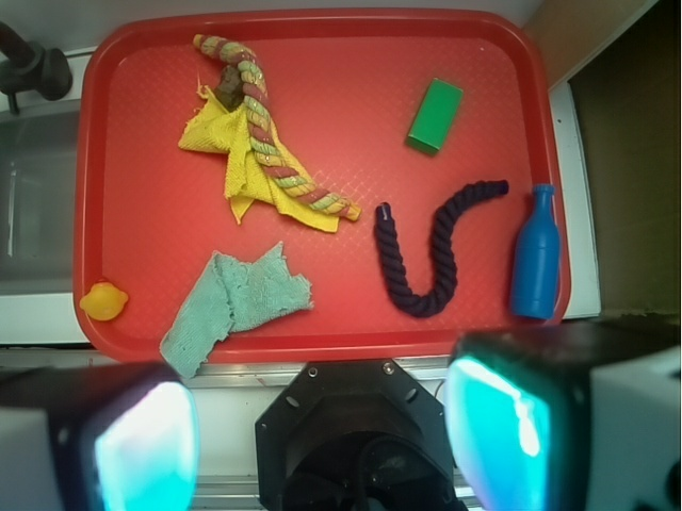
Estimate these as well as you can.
[request] Work out how far the red tray at (319, 160) is from the camera's viewpoint. Reply in plain English.
[reply] The depth is 0.316 metres.
[request] i need the depth for the spot at pixel (460, 61)
Reply in plain English.
[reply] It's about 0.327 metres away.
[request] Say how far the red tray at (319, 160) is from the spot at pixel (494, 17). Reply in plain English.
[reply] It's about 0.219 metres.
